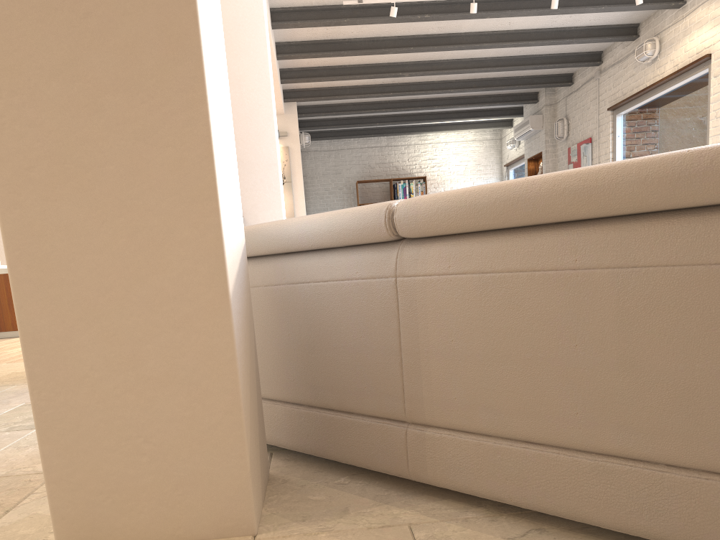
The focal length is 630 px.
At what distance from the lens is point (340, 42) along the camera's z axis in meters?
7.43

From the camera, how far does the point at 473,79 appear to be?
9.34m

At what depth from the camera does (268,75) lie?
16.6 feet

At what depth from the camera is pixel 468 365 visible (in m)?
1.37

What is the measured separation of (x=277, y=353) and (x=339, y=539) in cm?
70

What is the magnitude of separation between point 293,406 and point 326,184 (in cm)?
1096

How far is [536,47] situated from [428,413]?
300 inches

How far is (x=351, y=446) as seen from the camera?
5.45 feet

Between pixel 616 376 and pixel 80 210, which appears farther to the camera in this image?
pixel 80 210

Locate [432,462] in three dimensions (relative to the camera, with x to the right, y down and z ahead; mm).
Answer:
(176, 461, 1457)

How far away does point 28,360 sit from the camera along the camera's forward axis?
1.31m

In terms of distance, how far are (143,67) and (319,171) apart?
1137 cm

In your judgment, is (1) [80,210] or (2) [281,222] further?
(2) [281,222]

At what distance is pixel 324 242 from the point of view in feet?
5.53

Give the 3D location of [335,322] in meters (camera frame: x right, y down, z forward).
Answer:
(-0.07, 0.14, 1.68)

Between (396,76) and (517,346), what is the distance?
7581 mm

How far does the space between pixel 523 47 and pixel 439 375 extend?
24.8 feet

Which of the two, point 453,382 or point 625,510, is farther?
point 453,382

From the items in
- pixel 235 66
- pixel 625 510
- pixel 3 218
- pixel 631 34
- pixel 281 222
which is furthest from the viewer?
pixel 631 34

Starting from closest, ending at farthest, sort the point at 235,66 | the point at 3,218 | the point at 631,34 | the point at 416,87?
1. the point at 3,218
2. the point at 235,66
3. the point at 631,34
4. the point at 416,87

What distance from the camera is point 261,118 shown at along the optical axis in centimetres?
506

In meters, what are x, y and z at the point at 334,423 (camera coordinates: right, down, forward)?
(-0.07, 0.43, 1.71)

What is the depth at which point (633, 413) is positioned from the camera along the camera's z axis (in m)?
1.11
